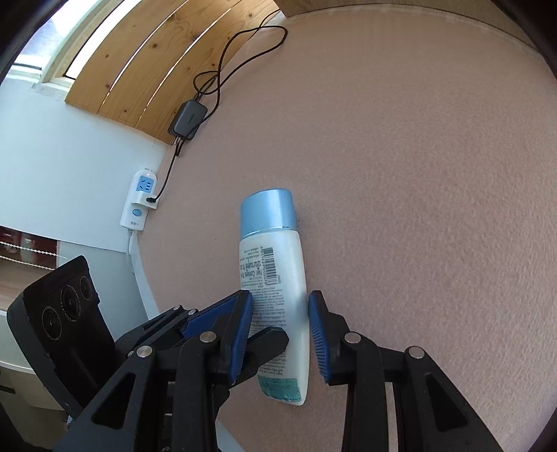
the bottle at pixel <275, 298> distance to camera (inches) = 5.0
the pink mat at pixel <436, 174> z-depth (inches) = 4.6
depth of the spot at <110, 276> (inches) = 16.8
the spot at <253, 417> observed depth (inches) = 6.6
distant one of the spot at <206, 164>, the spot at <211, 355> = spot at <206, 164>
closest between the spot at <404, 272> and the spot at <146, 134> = spot at <404, 272>
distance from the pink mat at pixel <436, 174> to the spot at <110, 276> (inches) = 25.4
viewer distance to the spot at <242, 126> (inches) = 10.1
